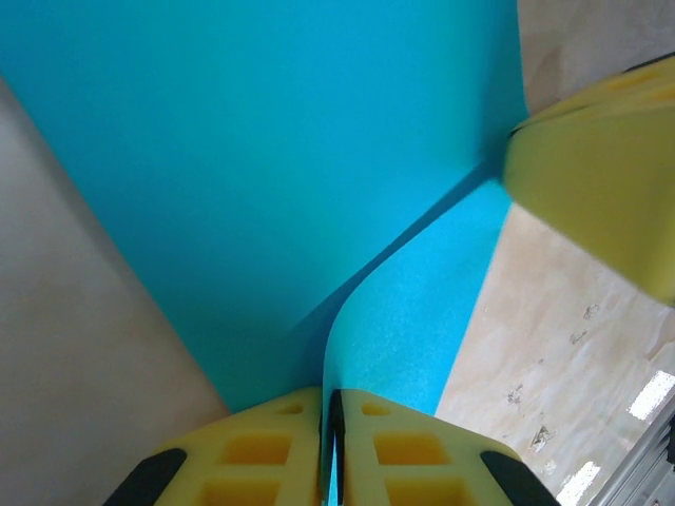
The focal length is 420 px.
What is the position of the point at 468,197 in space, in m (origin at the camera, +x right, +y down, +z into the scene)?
(0.033, -0.014, 0.100)

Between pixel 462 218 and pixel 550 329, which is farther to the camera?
pixel 550 329

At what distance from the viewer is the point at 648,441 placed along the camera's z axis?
0.259 metres

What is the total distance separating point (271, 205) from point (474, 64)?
2.15 inches

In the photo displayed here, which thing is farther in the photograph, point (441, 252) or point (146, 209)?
point (441, 252)

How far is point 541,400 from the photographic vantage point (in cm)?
15.8

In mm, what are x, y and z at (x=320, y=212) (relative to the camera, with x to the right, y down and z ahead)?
(-2, -8, 79)

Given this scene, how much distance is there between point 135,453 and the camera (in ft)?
0.243

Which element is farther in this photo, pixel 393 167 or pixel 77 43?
pixel 393 167

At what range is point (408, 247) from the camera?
94mm

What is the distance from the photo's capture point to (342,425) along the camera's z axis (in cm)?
7.6

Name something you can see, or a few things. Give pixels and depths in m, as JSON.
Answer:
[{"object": "paper", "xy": [264, 159], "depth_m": 0.070}]

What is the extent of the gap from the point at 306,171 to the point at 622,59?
108 millimetres

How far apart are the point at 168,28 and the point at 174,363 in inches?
2.09

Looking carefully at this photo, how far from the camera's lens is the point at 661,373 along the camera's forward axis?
232mm

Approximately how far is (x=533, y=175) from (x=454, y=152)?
1.7 centimetres

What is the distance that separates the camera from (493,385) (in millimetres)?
135

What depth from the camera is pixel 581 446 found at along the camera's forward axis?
19.7 centimetres
